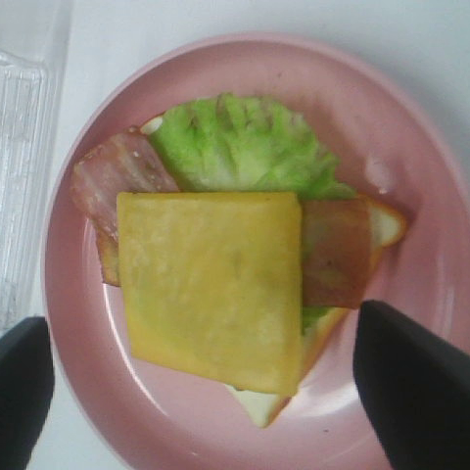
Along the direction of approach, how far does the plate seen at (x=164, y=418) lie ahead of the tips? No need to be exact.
10 cm
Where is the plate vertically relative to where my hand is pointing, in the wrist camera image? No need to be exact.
down by 12 cm
